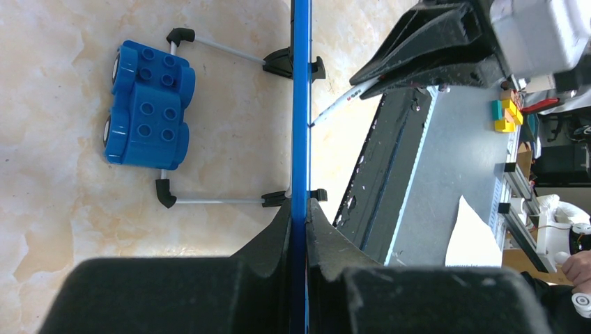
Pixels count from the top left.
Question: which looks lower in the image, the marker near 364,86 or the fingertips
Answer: The fingertips.

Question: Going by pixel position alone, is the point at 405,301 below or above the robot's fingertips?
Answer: Below.

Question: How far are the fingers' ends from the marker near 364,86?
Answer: 16.7 centimeters.

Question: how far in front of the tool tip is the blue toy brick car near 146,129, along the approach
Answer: 7.7 centimeters.

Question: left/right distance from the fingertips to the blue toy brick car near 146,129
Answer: Left by 11.0 centimeters.

